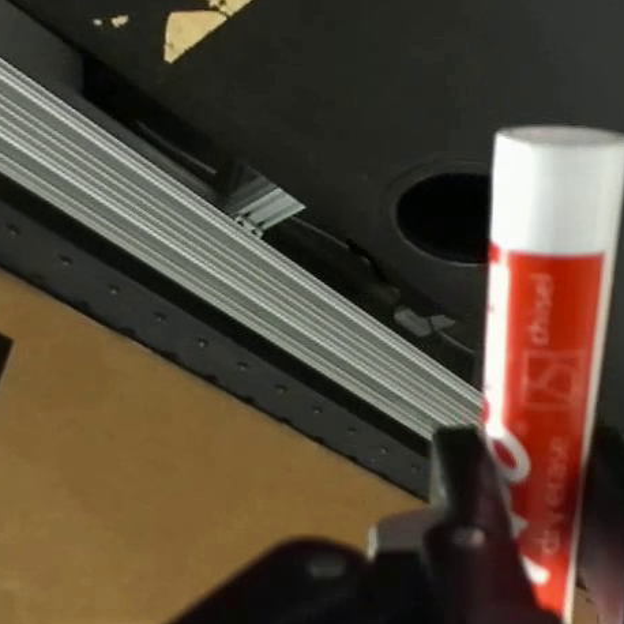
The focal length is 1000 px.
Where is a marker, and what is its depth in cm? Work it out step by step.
Position in the image: (549, 339)
Endpoints: (482, 366), (599, 380)
Apparent size = sqrt((599 - 482)^2 + (380 - 366)^2) = 118 px
Real size ≈ 1.7 cm
Depth = focal length * real size / apparent size = 1000 * 1.7 / 118 = 14.4 cm
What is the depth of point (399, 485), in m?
0.60
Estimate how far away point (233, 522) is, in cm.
49.9
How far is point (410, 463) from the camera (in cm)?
57.8
